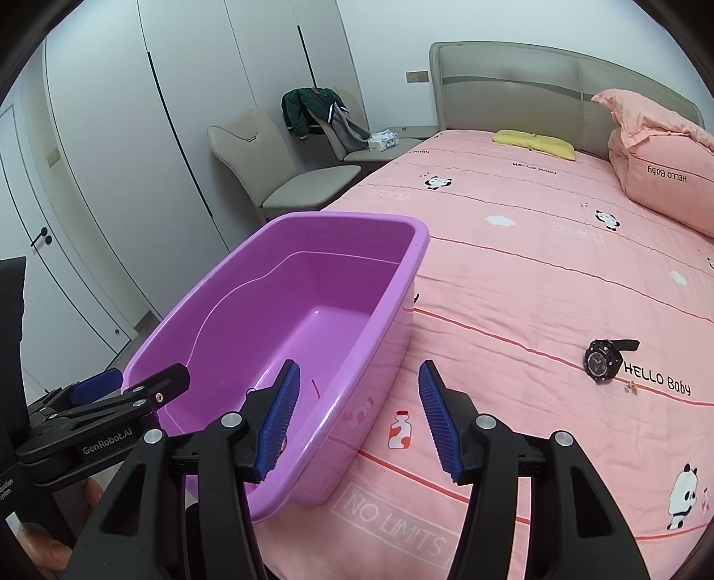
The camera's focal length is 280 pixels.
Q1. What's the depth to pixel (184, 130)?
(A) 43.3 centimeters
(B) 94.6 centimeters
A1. (B)

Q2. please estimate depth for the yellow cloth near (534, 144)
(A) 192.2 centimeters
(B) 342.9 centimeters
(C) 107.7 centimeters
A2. (C)

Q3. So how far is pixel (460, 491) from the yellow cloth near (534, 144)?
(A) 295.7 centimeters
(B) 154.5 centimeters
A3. (B)

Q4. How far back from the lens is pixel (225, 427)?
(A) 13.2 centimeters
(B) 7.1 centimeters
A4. (B)

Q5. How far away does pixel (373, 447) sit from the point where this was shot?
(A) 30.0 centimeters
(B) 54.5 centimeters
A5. (A)

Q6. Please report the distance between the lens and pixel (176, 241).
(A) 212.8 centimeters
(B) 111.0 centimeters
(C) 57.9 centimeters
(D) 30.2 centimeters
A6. (B)

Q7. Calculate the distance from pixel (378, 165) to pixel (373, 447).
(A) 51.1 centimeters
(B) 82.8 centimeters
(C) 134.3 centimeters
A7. (C)

